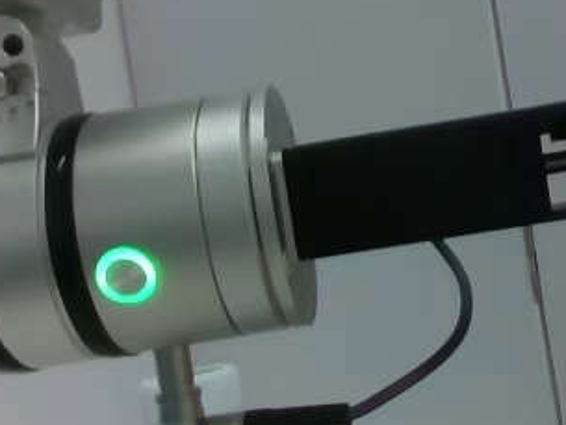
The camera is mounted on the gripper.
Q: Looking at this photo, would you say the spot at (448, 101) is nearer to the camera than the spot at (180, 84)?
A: yes
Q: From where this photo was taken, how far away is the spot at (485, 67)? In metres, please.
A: 0.582m
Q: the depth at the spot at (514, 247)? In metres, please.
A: 0.583m
